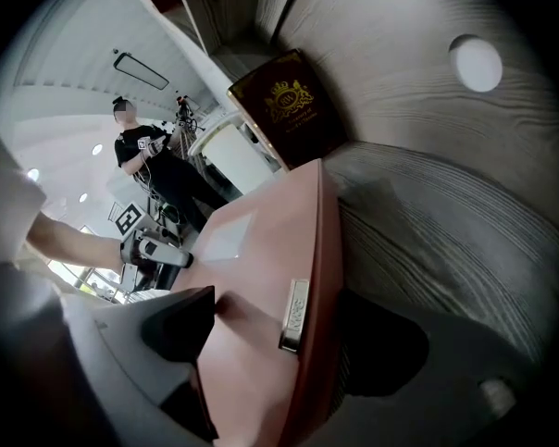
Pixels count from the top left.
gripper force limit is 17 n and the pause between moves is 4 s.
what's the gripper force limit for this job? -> the gripper force limit is 17 n.
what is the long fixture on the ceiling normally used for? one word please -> lighting
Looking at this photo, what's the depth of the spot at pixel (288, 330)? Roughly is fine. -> About 64 millimetres from the camera.
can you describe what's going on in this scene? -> a gripper is close up to a pink, flat-sided item with a metal tag, next to a grey wood-grain surface. a dark item with a gold crest sits just beyond it. in the background, a person in dark clothes stands in a bright room with some equipment around.
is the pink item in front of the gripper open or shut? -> the pink item is shut.
